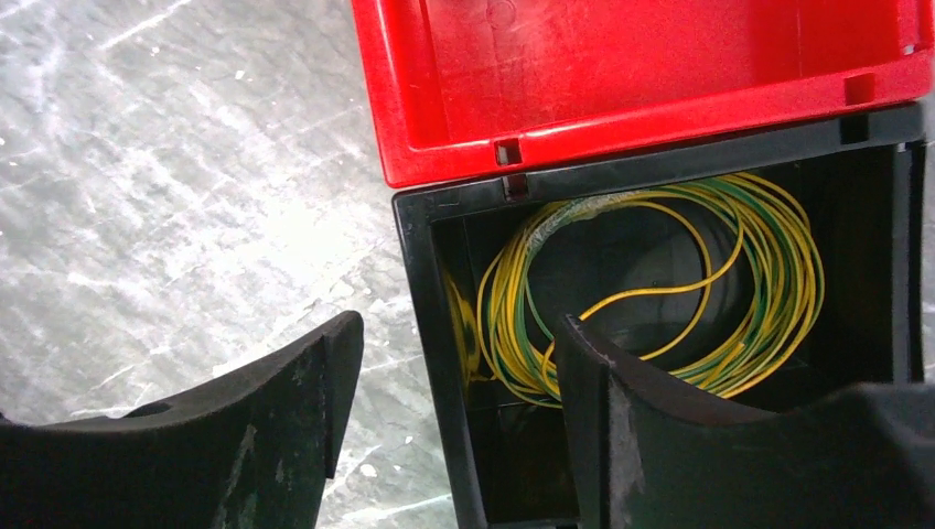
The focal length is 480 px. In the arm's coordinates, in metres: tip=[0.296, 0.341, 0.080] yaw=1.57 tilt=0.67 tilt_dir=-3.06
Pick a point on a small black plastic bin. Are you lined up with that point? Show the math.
Small black plastic bin: pixel (520, 465)
Spot straight below the gripper: (457, 322)
Offset right in the picture ≈ 0.022 m
Offset up in the picture ≈ -0.066 m
Picture right, in the arm's axes = (cos(yaw), sin(yaw)) = (cos(1.57), sin(1.57)) = (0.001, 1.000)
Picture up, in the arm's axes = (-sin(yaw), cos(yaw)) = (-1.000, 0.001)
Move = offset right * picture right + offset up * picture up = 0.022 * (0.001, 1.000) + (-0.066) * (-1.000, 0.001) = (0.066, 0.022) m
New position = tip + move = (0.296, 0.341) + (0.066, 0.022) = (0.362, 0.363) m
Distance to move = sqrt(0.066^2 + 0.022^2) = 0.070 m
Lined up (within 0.02 m)? 0.070 >= 0.02, so no
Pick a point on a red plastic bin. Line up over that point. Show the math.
Red plastic bin: pixel (517, 85)
Spot straight below the gripper: (457, 322)
Offset right in the picture ≈ 0.019 m
Offset up in the picture ≈ 0.081 m
Picture right, in the arm's axes = (cos(yaw), sin(yaw)) = (cos(1.57), sin(1.57)) = (0.001, 1.000)
Picture up, in the arm's axes = (-sin(yaw), cos(yaw)) = (-1.000, 0.001)
Move = offset right * picture right + offset up * picture up = 0.019 * (0.001, 1.000) + 0.081 * (-1.000, 0.001) = (-0.081, 0.019) m
New position = tip + move = (0.296, 0.341) + (-0.081, 0.019) = (0.215, 0.360) m
Distance to move = sqrt((-0.081)^2 + 0.019^2) = 0.083 m
Already lined up (within 0.02 m)? 0.083 >= 0.02, so no
